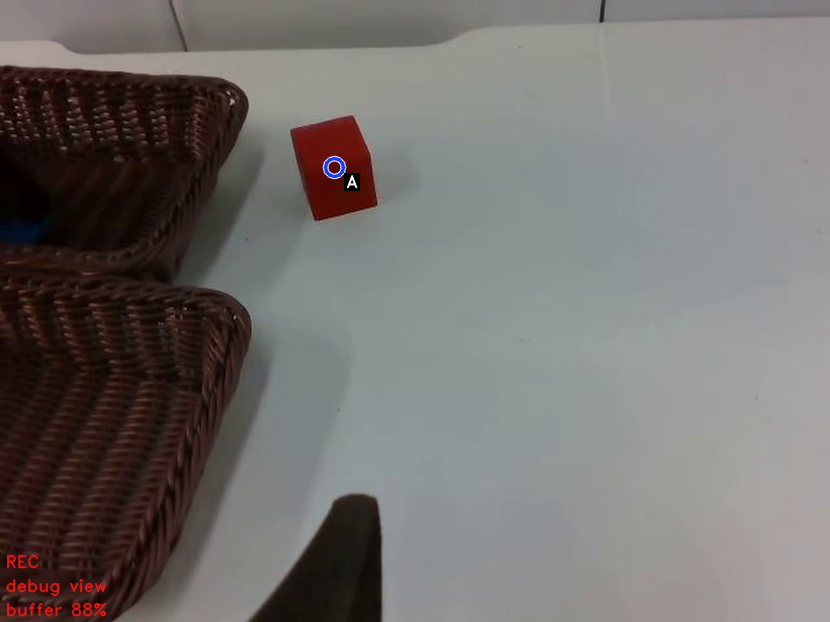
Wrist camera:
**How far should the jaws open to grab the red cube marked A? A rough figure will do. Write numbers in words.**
Five centimetres

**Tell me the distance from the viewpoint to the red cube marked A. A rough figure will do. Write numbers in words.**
Fifty-five centimetres

